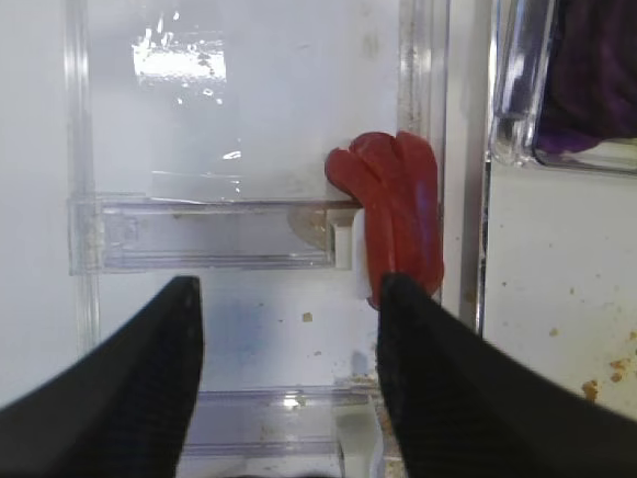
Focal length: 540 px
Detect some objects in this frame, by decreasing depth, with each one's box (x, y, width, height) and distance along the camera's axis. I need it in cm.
clear plastic container: [178, 388, 225, 90]; 28.9 cm
red rubber object: [326, 133, 118, 175]; 22.1 cm

